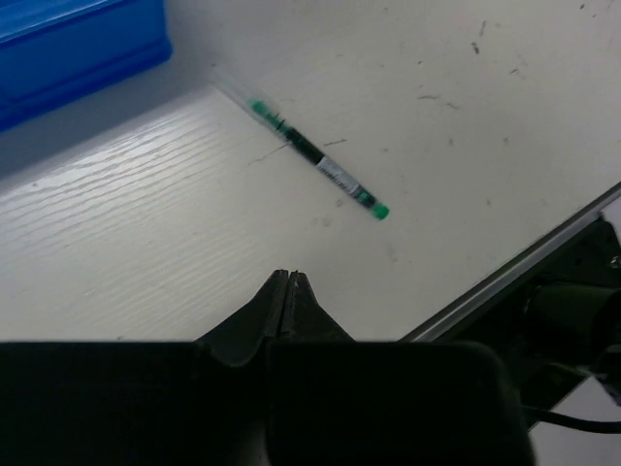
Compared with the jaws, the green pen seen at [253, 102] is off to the left.
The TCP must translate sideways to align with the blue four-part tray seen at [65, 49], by 9.4 centimeters left.
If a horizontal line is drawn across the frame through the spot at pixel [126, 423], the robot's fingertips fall above it.
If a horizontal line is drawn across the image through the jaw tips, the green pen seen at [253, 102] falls above it.
